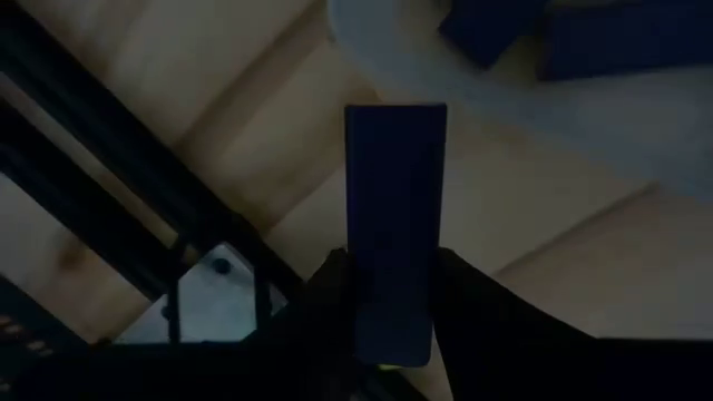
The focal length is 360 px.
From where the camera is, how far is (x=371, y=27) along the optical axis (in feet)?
0.490

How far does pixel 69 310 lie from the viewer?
0.249 metres

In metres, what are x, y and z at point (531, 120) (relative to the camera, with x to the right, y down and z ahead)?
(0.074, -0.035, 0.153)

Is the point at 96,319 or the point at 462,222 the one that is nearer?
the point at 462,222

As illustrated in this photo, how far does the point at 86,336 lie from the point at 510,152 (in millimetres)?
308

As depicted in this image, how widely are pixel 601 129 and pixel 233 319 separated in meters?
0.201

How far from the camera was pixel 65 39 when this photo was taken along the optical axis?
6.87 inches

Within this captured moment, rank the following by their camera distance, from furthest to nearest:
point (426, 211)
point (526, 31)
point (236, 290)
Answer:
point (236, 290) → point (526, 31) → point (426, 211)

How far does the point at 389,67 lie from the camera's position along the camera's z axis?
6.09 inches

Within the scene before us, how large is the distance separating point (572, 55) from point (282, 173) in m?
0.133

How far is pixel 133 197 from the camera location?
20.6cm

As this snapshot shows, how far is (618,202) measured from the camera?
0.160 m

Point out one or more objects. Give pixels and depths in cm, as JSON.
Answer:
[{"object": "dark purple block", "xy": [396, 201], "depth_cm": 9.0}]

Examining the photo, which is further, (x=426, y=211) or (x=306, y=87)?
(x=306, y=87)

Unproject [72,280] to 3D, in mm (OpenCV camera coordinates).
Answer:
(-189, 50, 235)

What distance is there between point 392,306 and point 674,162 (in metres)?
0.140

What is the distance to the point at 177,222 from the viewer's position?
183 millimetres

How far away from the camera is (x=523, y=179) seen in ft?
0.536
